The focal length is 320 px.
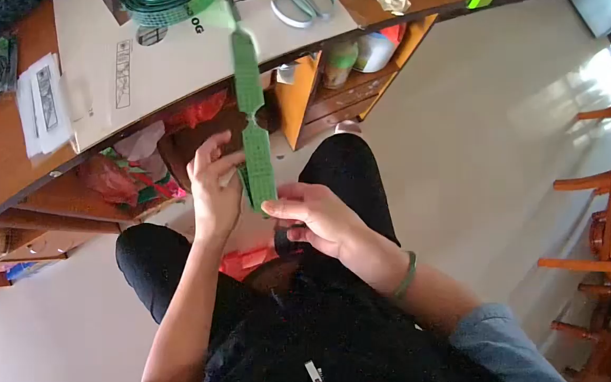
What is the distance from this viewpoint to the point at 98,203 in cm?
80.1

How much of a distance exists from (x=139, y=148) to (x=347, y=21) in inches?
24.33

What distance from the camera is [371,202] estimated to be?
552mm

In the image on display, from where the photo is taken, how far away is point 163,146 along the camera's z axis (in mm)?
790

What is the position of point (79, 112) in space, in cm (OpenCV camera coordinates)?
(-28.9, -10.3, 33.4)

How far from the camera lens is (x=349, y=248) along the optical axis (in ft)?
1.154

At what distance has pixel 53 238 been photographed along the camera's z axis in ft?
2.395

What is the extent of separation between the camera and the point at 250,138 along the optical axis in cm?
37.1

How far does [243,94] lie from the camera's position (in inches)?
14.48

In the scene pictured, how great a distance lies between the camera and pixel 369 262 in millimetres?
351

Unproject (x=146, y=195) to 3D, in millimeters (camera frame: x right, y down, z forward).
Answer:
(-515, 17, 965)

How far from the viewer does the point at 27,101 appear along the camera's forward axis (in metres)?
0.326

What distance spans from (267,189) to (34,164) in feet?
1.051

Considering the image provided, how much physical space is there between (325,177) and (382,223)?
0.435 ft

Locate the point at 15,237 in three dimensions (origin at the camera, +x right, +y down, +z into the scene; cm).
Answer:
(-73.8, 13.0, 57.7)
